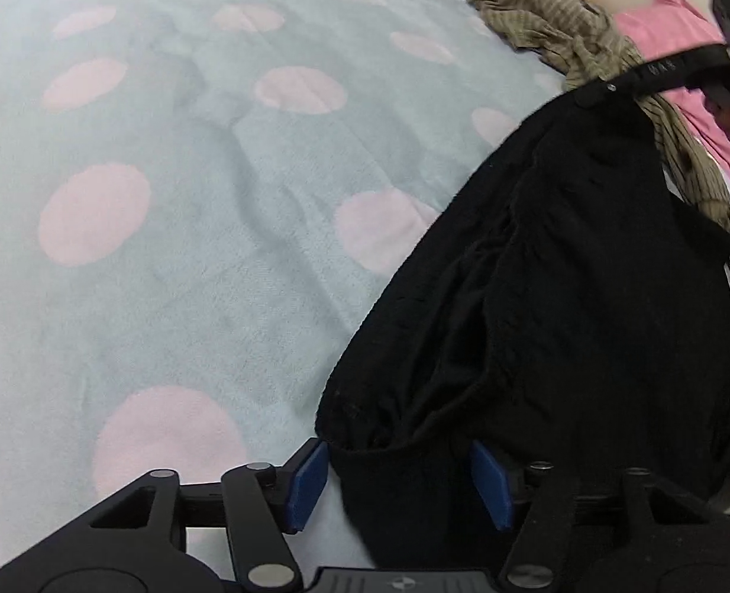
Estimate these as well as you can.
From the camera, how far is the spot at column 339, row 259? Answer: 236 mm
how far the spot at column 590, row 493 from the bed at column 164, row 243 Answer: 217 mm
Find the difference in distance from the camera, the bed at column 164, row 243 versus the spot at column 529, row 541. Answer: 153 mm
Checking: how far is the spot at column 529, row 541 from the spot at column 168, row 269? Answer: 201 mm
